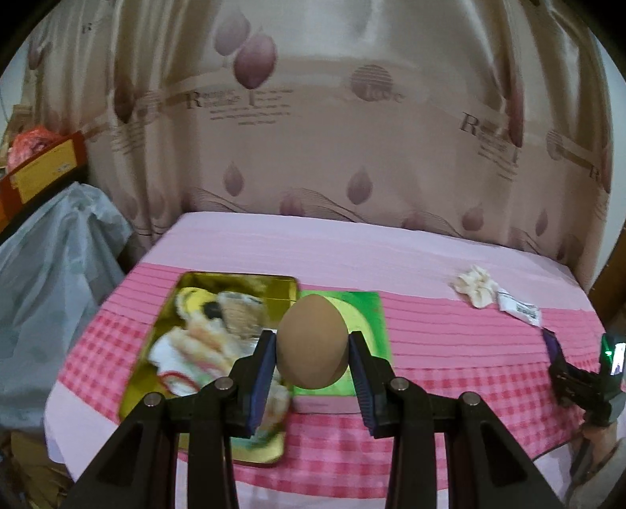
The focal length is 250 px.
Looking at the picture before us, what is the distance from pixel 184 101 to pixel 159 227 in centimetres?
31.2

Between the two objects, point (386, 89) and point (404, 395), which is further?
point (386, 89)

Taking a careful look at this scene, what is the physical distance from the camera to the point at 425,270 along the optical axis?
42.2 centimetres

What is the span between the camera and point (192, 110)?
429mm

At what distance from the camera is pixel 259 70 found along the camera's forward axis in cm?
37.2

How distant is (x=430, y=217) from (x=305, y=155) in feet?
1.025

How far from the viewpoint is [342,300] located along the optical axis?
0.886 feet

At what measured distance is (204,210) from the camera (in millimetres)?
594

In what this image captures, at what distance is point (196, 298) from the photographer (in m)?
0.299

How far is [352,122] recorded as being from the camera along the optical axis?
0.424 meters

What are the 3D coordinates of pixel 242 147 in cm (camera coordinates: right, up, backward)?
(-15.2, 23.7, -48.4)

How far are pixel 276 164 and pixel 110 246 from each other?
0.699m

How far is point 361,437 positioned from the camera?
0.640ft

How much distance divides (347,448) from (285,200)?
496 mm

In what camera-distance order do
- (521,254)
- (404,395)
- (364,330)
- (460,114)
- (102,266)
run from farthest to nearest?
(102,266)
(521,254)
(460,114)
(364,330)
(404,395)

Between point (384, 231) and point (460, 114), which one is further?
point (384, 231)

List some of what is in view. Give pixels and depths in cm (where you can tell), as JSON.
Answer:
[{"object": "brown egg-shaped sponge", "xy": [311, 341], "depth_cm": 10.5}, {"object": "green box", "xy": [364, 315], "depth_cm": 25.4}, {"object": "gold tin tray", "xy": [235, 281], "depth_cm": 33.1}, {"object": "beige curtain", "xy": [315, 136], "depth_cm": 45.3}, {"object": "orange box", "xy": [40, 167]}, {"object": "grey plastic bag", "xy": [49, 267]}]

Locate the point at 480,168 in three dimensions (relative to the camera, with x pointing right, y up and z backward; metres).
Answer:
(0.361, 0.193, -0.414)
